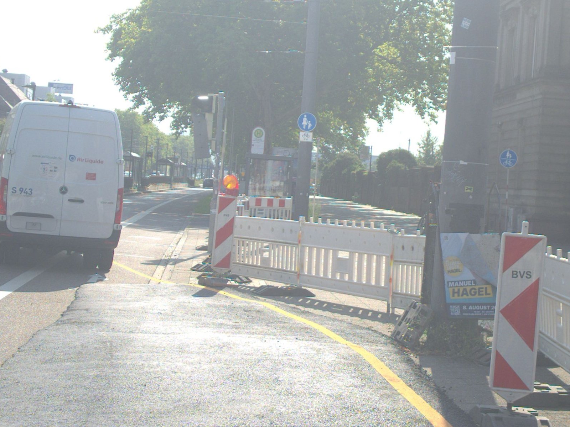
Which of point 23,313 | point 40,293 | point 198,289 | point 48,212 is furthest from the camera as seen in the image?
point 48,212

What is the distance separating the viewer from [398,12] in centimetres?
5573

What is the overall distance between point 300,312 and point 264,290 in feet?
12.7

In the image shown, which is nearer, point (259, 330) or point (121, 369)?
point (121, 369)

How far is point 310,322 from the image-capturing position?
13.5 meters

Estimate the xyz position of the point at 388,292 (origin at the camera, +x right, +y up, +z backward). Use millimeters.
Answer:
(1330, -1014, -15721)

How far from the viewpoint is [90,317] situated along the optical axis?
13.8 meters

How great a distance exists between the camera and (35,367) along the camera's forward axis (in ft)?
33.4

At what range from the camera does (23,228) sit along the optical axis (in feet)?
60.4

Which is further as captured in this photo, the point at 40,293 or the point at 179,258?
the point at 179,258

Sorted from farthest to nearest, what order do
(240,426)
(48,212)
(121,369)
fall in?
(48,212) > (121,369) > (240,426)

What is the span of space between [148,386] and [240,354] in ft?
5.49

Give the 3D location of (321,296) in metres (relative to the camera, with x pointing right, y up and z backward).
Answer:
(0.50, -1.15, -17.09)

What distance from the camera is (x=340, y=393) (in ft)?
29.1

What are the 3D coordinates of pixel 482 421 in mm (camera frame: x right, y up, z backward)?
(1343, -1409, -8338)

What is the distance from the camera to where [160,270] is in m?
21.5

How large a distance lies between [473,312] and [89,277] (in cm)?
879

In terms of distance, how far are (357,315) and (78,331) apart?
4.17 metres

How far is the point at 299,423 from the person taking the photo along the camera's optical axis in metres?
7.77

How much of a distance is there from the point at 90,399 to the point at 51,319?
16.5 ft

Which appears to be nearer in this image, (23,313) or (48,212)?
(23,313)

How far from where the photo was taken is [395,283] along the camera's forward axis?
15556 millimetres

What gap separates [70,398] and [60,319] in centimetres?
507
